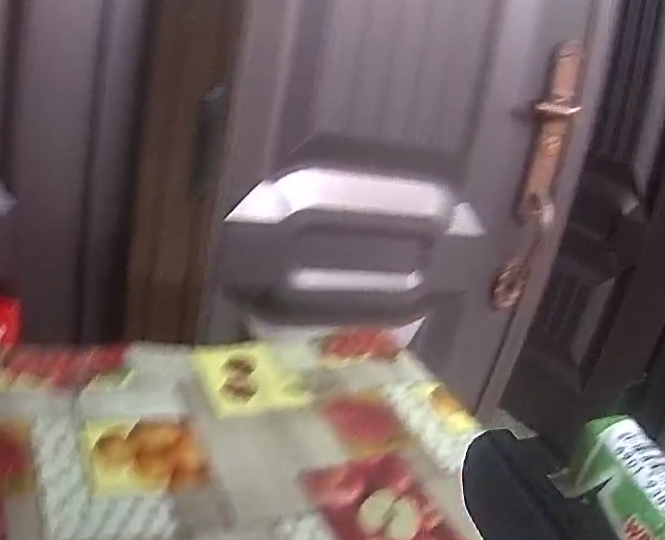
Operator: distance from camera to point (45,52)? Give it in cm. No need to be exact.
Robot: Depth: 73 centimetres.
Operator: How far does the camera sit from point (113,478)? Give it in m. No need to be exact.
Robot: It's about 0.52 metres away.
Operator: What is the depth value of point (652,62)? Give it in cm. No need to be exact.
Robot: Roughly 168 centimetres from the viewpoint.
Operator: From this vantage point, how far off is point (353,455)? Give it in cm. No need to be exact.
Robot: 65 centimetres from the camera.
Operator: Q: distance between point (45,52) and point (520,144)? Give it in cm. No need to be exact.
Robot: Straight line: 85 centimetres.
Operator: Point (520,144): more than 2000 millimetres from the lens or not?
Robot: no
